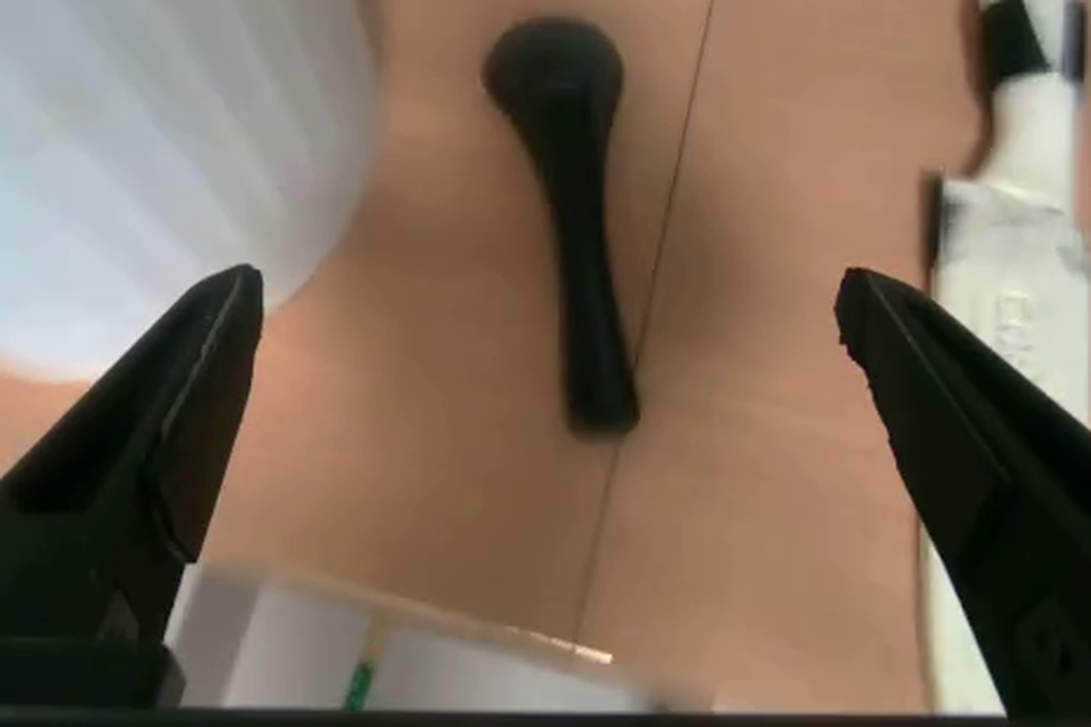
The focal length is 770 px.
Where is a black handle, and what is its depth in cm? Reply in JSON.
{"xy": [578, 238], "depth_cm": 22.9}
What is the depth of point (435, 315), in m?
0.226
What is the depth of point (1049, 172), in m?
0.231
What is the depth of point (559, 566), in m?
0.206
